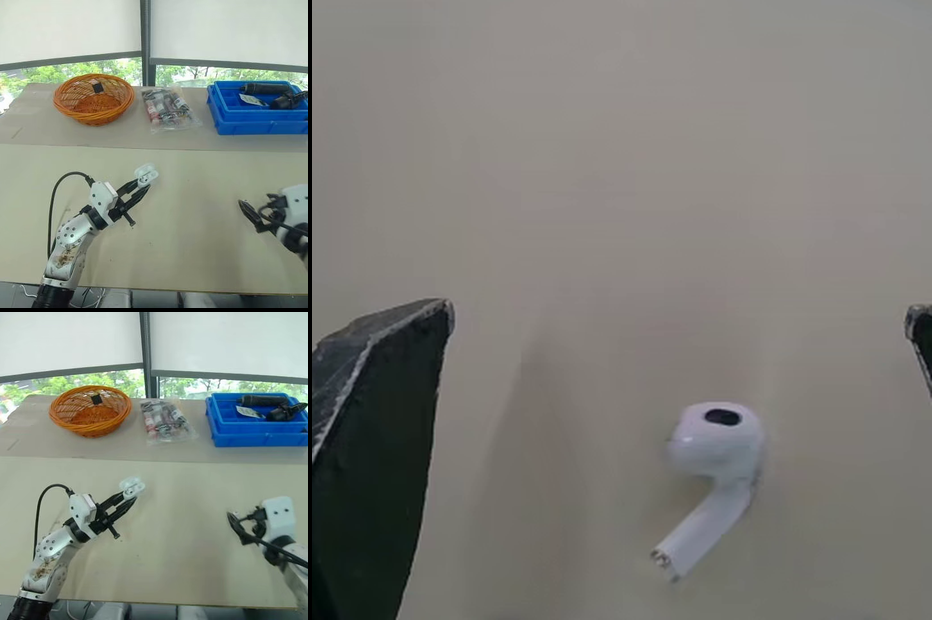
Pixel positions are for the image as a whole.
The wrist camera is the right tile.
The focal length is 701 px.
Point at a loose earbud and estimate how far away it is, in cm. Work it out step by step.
Pixel: (711, 467)
Edges: (700, 559), (723, 402)
Size in pixels = √((723 − 700)² + (559 − 402)²) = 159 px
Actual size ≈ 2.6 cm
Distance from the camera = focal length × actual size ÷ size in pixels = 701 × 2.6 ÷ 159 = 11.5 cm
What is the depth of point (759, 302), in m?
0.136
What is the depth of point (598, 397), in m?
0.125
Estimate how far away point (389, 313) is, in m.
0.094
